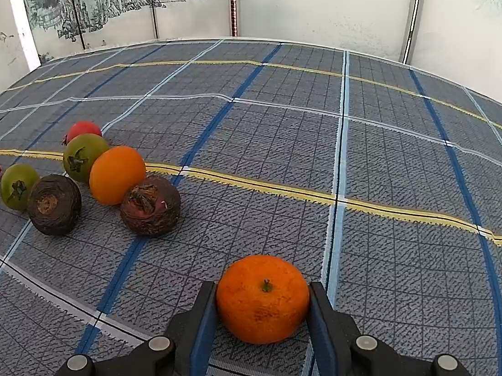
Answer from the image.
Looking at this image, is the orange mandarin at x=262, y=297 too wide for a gripper whose fingers open to 20 mm?
[1] Yes [2] No
[1]
Holding the camera still, in which sideways direction must the checked cloth at x=399, y=182 be moved to be centred in the image?
[1] left [2] right
[1]
Would a person carrying the orange mandarin at x=262, y=297 over to the checked cloth at x=399, y=182 have to move it toward the right or the left side of the photo?
[1] right [2] left
[1]
Should the orange mandarin at x=262, y=297 go down or up in the frame in order to reach the checked cloth at x=399, y=182?
[1] down [2] up
[2]
